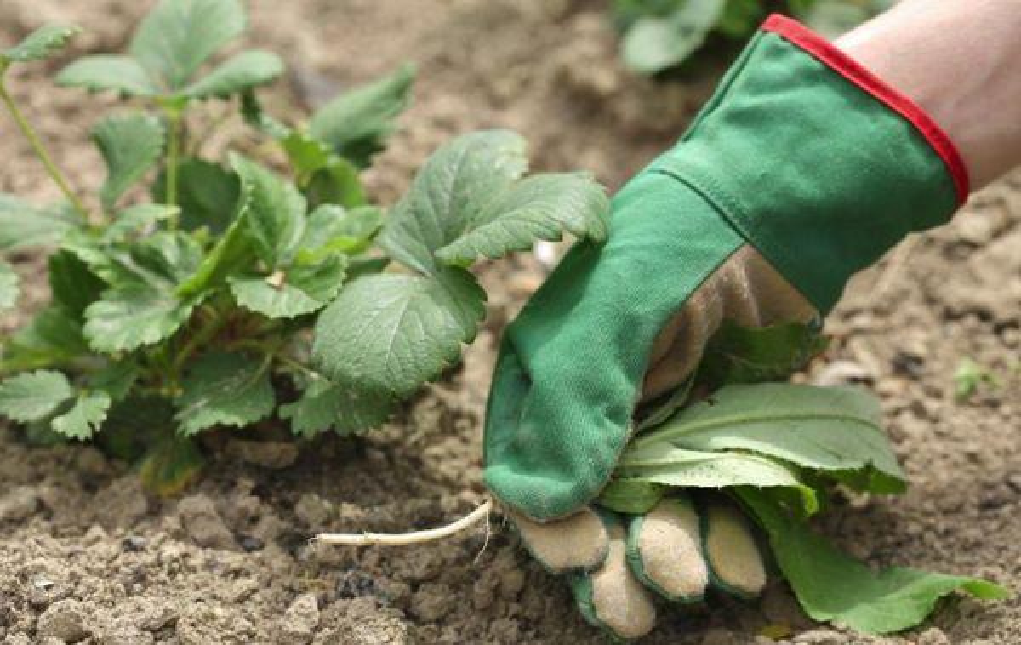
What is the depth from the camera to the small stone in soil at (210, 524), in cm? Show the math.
Edge pixels: (185, 496), (218, 548)
Physical size parallel to the image plane: about 2.7 cm
Size in the image = sqrt((218 - 185)^2 + (548 - 496)^2) = 62 px
Focal length: about 3840 px
Depth = focal length * physical size / size in the image = 3840 * 2.7 / 62 = 167.2 cm
